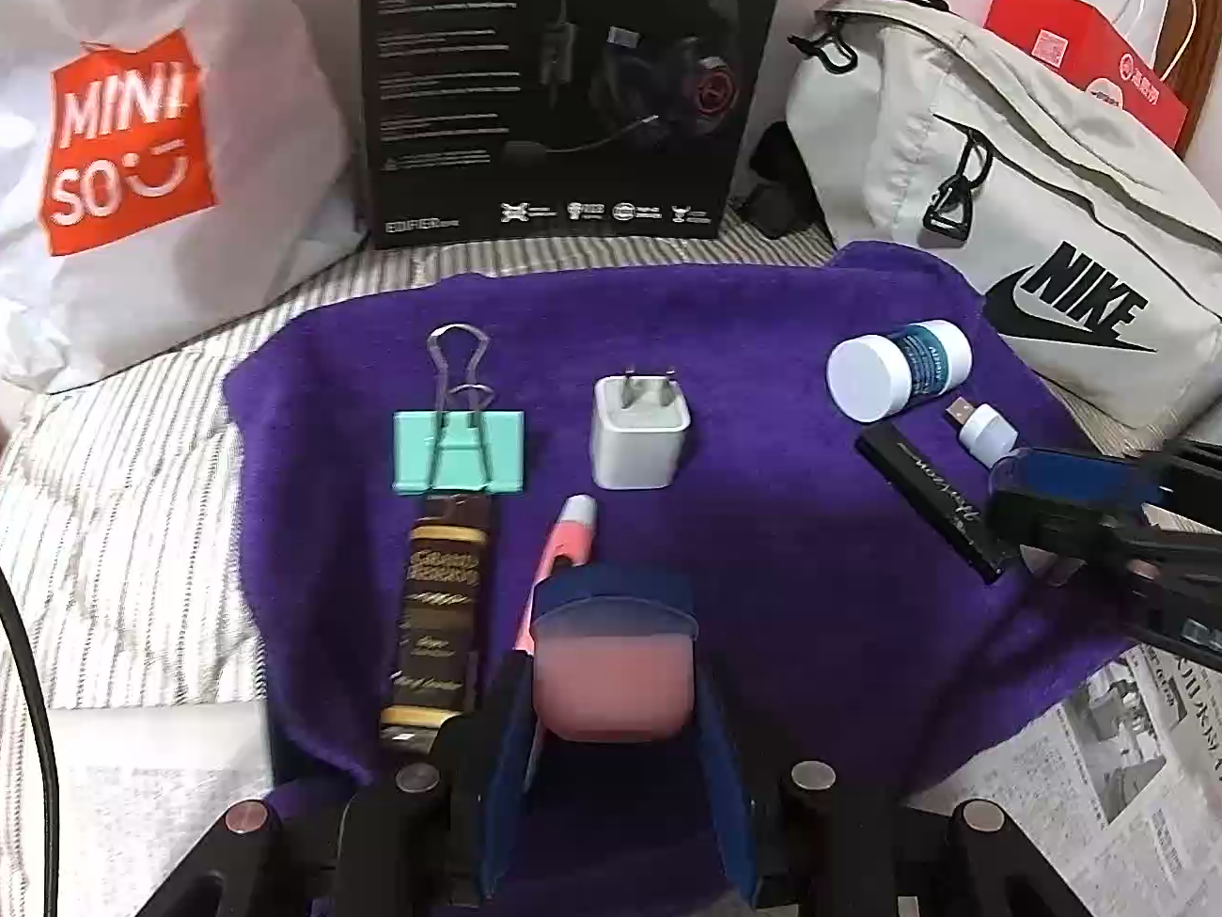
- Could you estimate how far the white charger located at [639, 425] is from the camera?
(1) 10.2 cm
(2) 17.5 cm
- (2) 17.5 cm
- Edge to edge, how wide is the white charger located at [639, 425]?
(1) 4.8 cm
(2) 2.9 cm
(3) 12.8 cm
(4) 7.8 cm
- (2) 2.9 cm
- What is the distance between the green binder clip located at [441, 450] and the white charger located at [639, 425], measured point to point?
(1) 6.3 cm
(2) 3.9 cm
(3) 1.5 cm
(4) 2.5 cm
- (1) 6.3 cm
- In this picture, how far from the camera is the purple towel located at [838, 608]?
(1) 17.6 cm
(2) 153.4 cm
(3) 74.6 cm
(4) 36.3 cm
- (1) 17.6 cm
